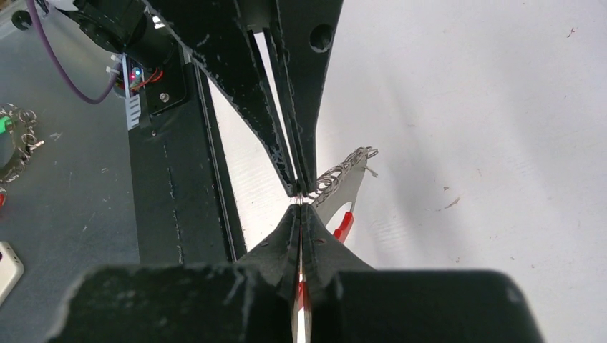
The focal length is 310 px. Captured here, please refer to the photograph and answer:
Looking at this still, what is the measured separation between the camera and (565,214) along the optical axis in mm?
282

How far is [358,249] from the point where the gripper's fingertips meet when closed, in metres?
0.201

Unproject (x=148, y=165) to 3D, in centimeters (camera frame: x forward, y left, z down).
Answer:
(44.5, 22.5, -1.3)

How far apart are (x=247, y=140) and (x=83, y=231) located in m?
0.290

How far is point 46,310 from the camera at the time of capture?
44.3 centimetres

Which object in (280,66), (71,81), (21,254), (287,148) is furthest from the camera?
(71,81)

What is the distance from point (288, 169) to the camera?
13.6cm

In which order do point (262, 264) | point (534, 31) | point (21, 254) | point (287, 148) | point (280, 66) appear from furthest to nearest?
point (21, 254), point (534, 31), point (287, 148), point (280, 66), point (262, 264)

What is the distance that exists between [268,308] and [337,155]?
0.323 meters

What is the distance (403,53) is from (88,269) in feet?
1.693

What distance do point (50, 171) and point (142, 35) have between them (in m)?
0.285

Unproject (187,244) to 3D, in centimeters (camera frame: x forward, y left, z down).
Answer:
(39.6, 15.0, 9.1)

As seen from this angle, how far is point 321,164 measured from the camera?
0.367 metres

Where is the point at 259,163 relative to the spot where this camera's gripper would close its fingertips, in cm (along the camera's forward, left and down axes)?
(24.2, 5.5, -3.1)

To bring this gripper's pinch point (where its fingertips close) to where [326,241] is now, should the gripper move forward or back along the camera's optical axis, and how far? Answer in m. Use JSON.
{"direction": "back", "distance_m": 0.054}

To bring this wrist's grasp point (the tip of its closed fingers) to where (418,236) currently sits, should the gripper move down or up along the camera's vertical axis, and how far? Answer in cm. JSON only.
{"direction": "down", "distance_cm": 4.6}

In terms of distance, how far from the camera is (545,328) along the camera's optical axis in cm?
26.8

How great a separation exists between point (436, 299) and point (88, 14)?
0.488m

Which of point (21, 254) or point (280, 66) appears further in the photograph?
point (21, 254)

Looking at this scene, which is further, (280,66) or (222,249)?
(222,249)

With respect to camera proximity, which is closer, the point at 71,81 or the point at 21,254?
the point at 21,254

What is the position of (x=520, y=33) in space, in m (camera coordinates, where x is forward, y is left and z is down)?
(0.332, -0.235, -0.153)

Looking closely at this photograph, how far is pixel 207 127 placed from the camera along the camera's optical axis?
0.431 meters

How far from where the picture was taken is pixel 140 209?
16.99 inches

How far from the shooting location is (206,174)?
16.24 inches

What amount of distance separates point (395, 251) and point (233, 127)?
0.257 meters

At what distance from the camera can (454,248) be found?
11.93 inches
